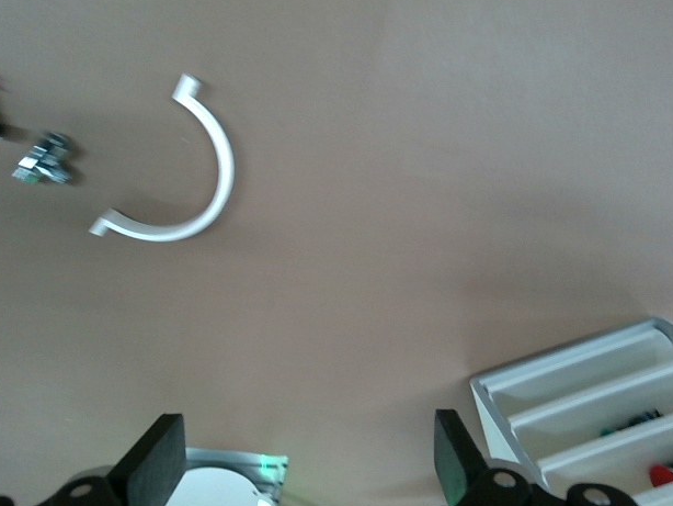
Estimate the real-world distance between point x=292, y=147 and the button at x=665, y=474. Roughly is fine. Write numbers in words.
fifty-six centimetres
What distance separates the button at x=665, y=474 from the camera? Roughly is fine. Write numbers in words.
forty-eight centimetres
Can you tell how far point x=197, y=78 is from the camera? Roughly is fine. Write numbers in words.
forty-two centimetres
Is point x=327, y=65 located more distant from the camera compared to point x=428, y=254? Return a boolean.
false
